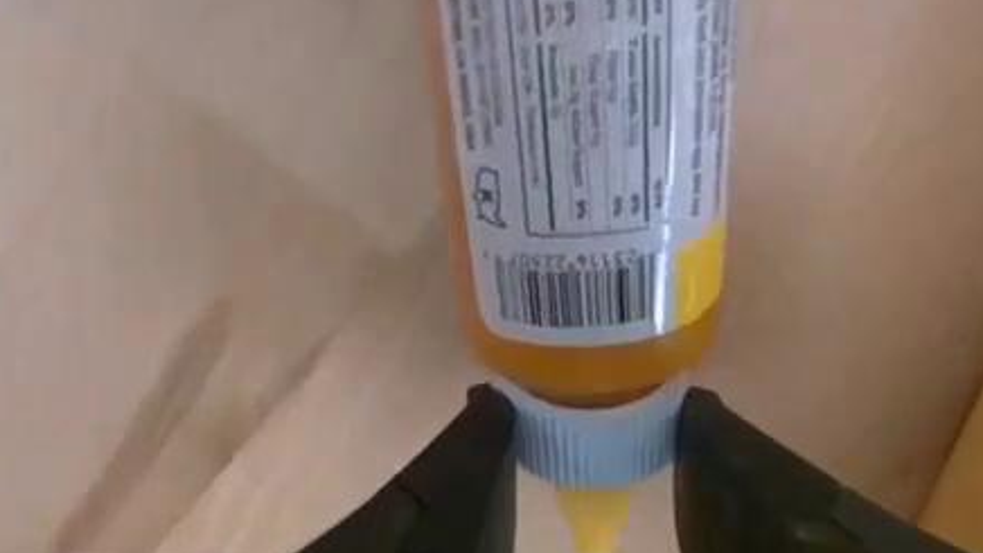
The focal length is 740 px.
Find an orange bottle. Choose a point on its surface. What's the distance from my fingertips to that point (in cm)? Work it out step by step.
Where the fingertips would meet: pixel (589, 443), depth: about 10.9 cm
Orange bottle: pixel (567, 118), depth: about 7.6 cm
Forward = object depth - fingertip depth = 7.6 - 10.9 = -3.3 cm
Right of the fingertips: about -0.5 cm
Down from the fingertips: about -3.9 cm
Straight-line distance = sqrt(forward^2 + right^2 + down^2) = sqrt((-3.3)^2 + (-0.5)^2 + (-3.9)^2) = 5.1 cm
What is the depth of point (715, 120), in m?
0.080
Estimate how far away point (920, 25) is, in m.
0.108
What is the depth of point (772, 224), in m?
0.117
